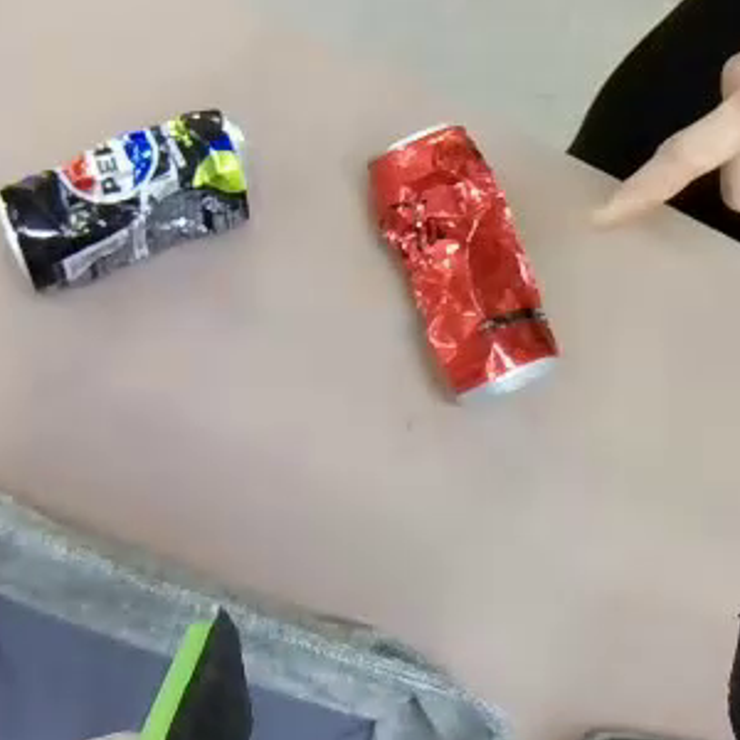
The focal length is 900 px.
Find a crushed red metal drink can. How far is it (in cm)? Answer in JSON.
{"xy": [440, 203], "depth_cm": 40.1}
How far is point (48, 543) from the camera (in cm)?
29.6
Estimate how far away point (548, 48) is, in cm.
152.8
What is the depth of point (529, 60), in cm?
150.8
